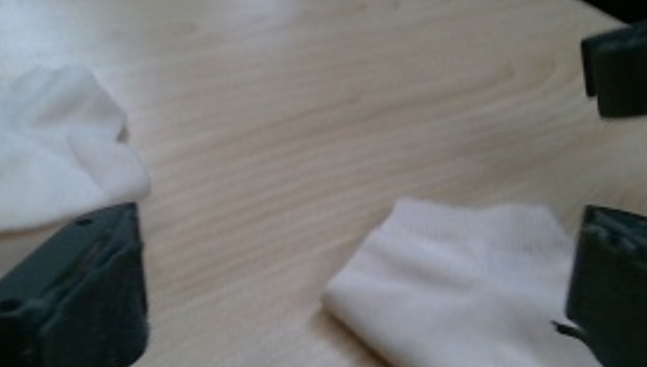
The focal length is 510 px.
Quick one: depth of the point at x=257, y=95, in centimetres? ~25.6 cm.
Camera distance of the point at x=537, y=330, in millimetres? ~164 mm.
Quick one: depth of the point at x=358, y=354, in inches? ~6.2 in.
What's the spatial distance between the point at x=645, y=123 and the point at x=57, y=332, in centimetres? ~36.6 cm.
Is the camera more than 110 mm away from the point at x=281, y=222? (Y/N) Y.
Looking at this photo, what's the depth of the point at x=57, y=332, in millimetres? ~62 mm.
